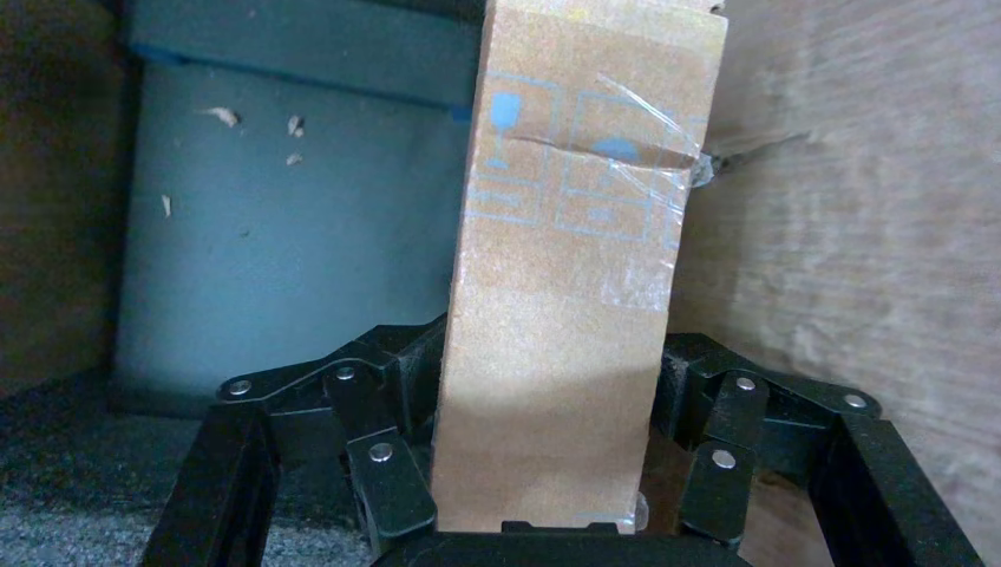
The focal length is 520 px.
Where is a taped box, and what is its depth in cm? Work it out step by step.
Position in the image: (606, 206)
Opposite edges: (458, 251), (672, 277)
Apparent size = √((672 − 458)² + (277 − 251)²) = 216 px
Actual size ≈ 5.0 cm
Depth = focal length × actual size ÷ apparent size = 520 × 5.0 ÷ 216 = 12.0 cm
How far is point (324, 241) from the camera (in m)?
0.272
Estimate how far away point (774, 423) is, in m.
0.103
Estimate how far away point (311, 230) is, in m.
0.270
